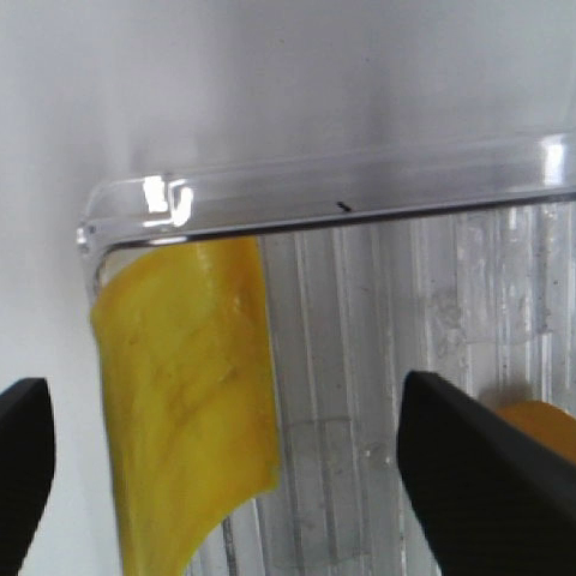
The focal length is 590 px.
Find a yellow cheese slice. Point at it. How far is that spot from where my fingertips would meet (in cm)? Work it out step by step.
Where the fingertips would meet: at (224, 417), depth ≈ 12.1 cm
Yellow cheese slice: at (180, 321), depth ≈ 15.8 cm
Ahead = object depth - fingertip depth = 15.8 - 12.1 = 3.7 cm
Right of the fingertips ≈ -1.2 cm
Down from the fingertips ≈ -1.6 cm
Distance = √(ahead² + right² + down²) = √(3.7² + (-1.2)² + (-1.6)²) = 4.2 cm
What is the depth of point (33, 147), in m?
0.165
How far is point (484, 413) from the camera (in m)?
0.099
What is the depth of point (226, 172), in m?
0.166
